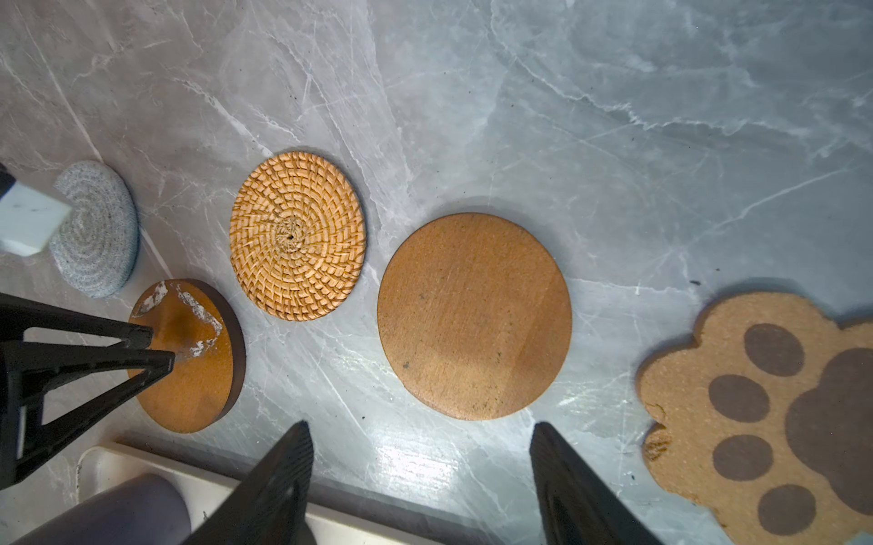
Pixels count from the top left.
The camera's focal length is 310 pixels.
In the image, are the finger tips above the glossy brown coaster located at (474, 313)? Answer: no
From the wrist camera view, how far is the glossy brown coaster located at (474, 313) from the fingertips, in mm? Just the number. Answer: 85
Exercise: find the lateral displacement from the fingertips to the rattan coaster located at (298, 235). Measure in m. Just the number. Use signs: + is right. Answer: -0.089
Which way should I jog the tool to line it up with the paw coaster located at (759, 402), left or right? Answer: right
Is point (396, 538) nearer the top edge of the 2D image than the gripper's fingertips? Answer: no
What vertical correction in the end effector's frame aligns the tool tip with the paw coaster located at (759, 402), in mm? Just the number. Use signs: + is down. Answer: 30
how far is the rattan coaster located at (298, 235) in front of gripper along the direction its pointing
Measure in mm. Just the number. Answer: 130
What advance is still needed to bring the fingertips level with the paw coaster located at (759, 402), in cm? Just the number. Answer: 4.1
